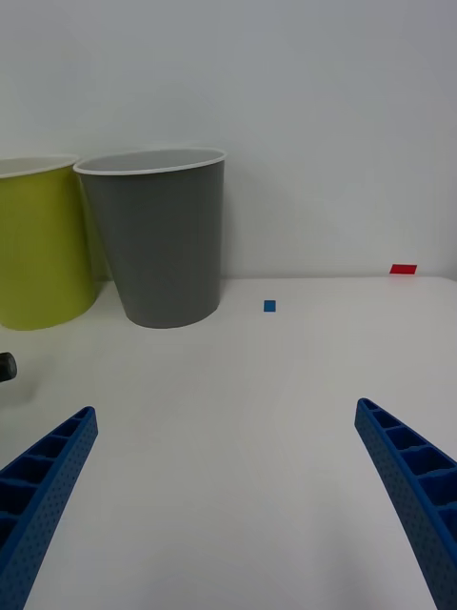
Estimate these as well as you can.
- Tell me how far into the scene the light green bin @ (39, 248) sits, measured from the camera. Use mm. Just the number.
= 548
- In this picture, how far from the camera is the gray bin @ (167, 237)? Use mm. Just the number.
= 485
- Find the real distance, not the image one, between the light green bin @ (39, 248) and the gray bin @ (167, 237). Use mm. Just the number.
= 208
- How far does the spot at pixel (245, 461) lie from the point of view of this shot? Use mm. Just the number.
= 348
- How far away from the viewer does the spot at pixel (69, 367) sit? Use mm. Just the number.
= 508
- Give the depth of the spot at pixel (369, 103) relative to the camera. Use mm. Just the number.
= 518
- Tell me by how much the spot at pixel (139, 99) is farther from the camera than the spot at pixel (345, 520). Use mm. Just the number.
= 287
